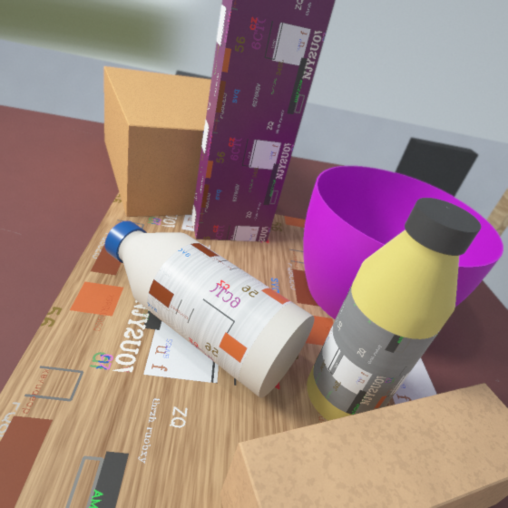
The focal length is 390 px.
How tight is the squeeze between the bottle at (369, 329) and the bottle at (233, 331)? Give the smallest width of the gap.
1.2 cm.
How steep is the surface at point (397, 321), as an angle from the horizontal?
90 degrees.
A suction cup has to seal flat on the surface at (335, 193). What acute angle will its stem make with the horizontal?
6 degrees.
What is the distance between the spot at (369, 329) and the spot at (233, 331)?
7.5 cm.
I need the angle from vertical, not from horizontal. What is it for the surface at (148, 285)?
19 degrees.
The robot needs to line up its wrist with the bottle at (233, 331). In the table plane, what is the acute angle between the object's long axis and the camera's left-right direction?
36 degrees.
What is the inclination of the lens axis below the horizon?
35 degrees.
